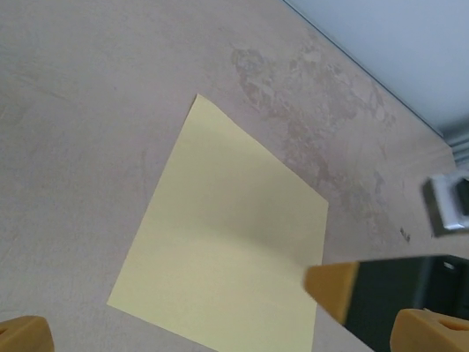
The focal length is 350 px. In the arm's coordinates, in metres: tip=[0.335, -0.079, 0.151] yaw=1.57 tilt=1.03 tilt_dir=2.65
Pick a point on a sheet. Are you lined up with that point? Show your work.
Sheet: at (219, 274)
Spot straight below the gripper: (66, 335)
Gap right in the image ≈ 0.108 m
Gap up in the image ≈ 0.048 m
Image right, in the arm's axes = (cos(yaw), sin(yaw)) = (cos(1.57), sin(1.57)) = (0.001, 1.000)
Image up, in the arm's axes = (-sin(yaw), cos(yaw)) = (-1.000, 0.001)
Move = gap right × image right + gap up × image up = 0.108 × (0.001, 1.000) + 0.048 × (-1.000, 0.001) = (-0.048, 0.108) m
Target = tip + move = (0.335, -0.079) + (-0.048, 0.108) = (0.287, 0.029) m
Distance to move = √((-0.048)² + 0.108²) = 0.118 m
Lined up (within 0.02 m)? 0.118 ≥ 0.02, so no
